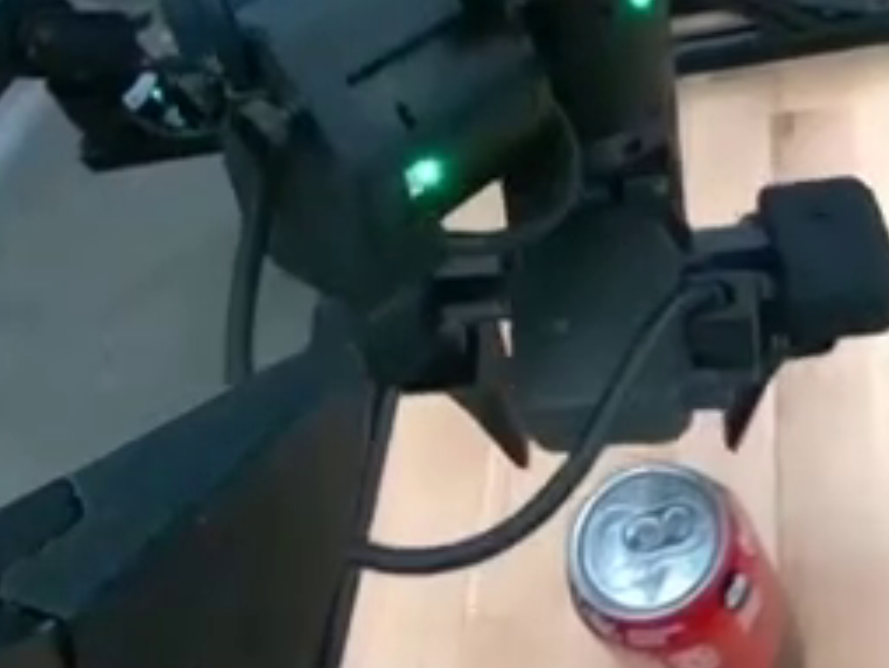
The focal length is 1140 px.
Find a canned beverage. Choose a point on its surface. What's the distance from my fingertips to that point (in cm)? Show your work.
Where the fingertips would meet: pixel (725, 376), depth ≈ 10.9 cm
Canned beverage: pixel (670, 571), depth ≈ 35.7 cm
Ahead = object depth − fingertip depth = 35.7 − 10.9 = 24.8 cm
Right of the fingertips ≈ 0.7 cm
Down from the fingertips ≈ 10.4 cm
Total distance = √(ahead² + right² + down²) = √(24.8² + 0.7² + 10.4²) = 26.9 cm
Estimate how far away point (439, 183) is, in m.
0.262
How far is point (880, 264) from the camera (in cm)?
35.3
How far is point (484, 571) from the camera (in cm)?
51.1
